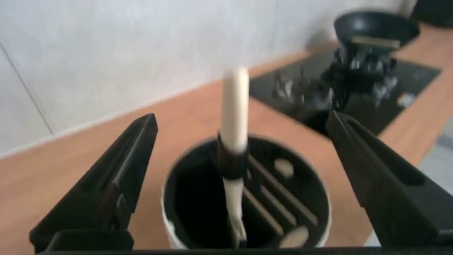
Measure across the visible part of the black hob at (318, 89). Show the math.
Physical size: about 49.4 cm
Endpoints: (255, 78), (408, 106)
Apparent size = sqrt((408 - 255)^2 + (106 - 78)^2) = 156 px
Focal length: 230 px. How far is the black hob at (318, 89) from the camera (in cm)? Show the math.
Depth = focal length * physical size / apparent size = 230 * 49.4 / 156 = 72.8 cm
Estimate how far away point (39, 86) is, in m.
0.499
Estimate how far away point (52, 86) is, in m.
0.515
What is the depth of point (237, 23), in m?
0.777
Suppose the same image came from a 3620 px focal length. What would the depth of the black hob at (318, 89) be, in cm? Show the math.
Depth = focal length * physical size / apparent size = 3620 * 49.4 / 156 = 1146.3 cm
